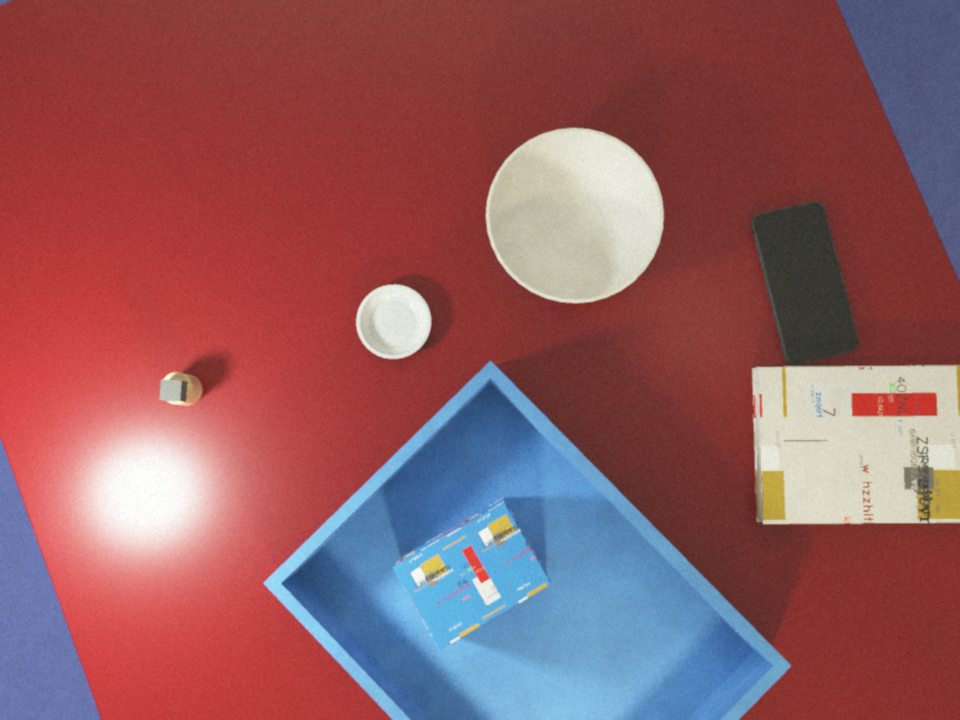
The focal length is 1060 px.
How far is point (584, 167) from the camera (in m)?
1.089
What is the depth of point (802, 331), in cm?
107.9
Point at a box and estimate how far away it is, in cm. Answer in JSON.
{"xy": [471, 573], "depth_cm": 98.2}
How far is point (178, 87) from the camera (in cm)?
111.5
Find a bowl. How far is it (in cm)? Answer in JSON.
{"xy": [393, 321], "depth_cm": 108.8}
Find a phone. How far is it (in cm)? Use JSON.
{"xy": [804, 283], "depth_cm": 108.3}
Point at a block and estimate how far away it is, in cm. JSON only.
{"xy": [173, 390], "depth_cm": 103.3}
